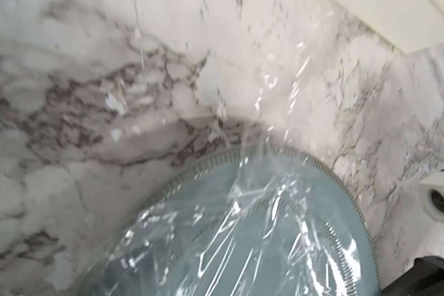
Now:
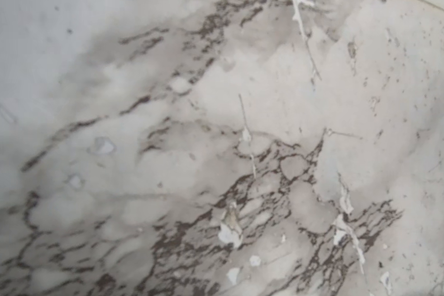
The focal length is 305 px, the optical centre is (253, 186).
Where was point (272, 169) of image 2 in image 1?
[158, 67]
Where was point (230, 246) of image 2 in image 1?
[115, 112]
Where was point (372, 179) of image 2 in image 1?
[247, 102]
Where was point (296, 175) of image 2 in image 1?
[179, 78]
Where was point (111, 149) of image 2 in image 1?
[15, 5]
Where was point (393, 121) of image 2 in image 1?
[270, 65]
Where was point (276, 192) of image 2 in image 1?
[160, 85]
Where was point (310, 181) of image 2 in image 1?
[191, 86]
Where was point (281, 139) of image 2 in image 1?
[168, 46]
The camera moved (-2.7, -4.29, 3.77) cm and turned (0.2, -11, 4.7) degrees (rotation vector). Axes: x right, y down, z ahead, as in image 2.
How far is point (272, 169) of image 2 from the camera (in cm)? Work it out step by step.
Match in image 1: (158, 67)
Lens distortion: small, but non-square pixels can throw off triangulation
Estimated depth ≈ 10.9 cm
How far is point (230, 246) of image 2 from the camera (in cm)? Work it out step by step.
Match in image 1: (115, 112)
Lens distortion: small, but non-square pixels can throw off triangulation
Estimated depth ≈ 9.8 cm
